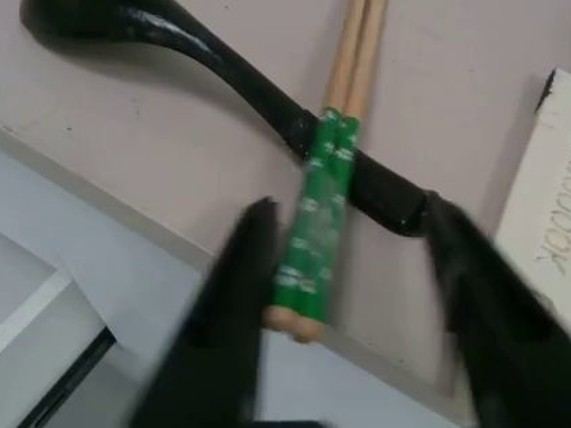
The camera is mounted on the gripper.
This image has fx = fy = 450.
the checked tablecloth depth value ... no checked tablecloth in view
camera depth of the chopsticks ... 5.4 in
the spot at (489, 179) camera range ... 6.6 in
